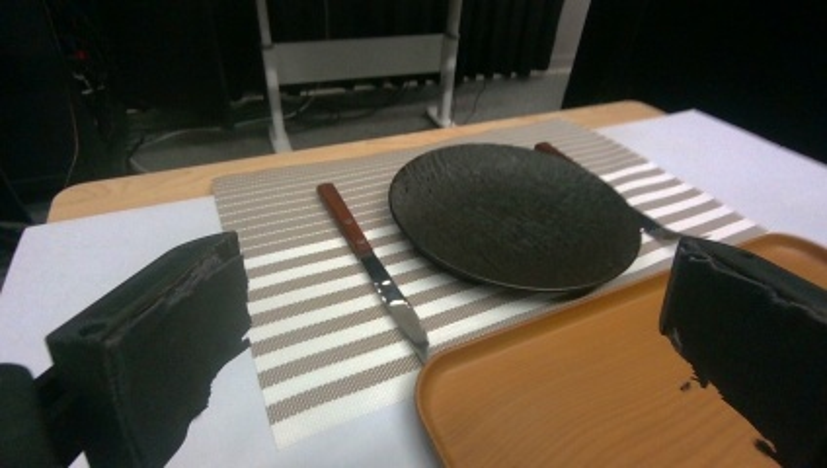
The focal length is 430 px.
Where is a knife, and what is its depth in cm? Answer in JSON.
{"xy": [394, 301], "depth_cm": 28.8}
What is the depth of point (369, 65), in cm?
178.7
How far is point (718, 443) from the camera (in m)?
0.225
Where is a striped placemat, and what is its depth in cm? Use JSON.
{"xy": [336, 365], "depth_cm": 25.1}
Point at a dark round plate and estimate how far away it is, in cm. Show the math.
Location: (506, 213)
Edge pixels: (389, 193), (638, 240)
Size in the image = √((638 - 389)² + (240 - 193)²) = 253 px
Physical size ≈ 20.2 cm
Depth = focal length × physical size / size in the image = 430 × 20.2 / 253 = 34.3 cm
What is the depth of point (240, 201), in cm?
37.6
